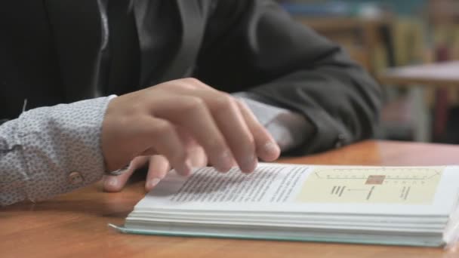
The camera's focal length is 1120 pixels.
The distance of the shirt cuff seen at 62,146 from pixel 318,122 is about 297 millimeters.
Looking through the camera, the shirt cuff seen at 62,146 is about 760 millimeters away.
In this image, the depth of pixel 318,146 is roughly 974 millimeters.
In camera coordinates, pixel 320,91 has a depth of 1020 millimeters.
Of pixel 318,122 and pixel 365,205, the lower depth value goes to pixel 365,205.
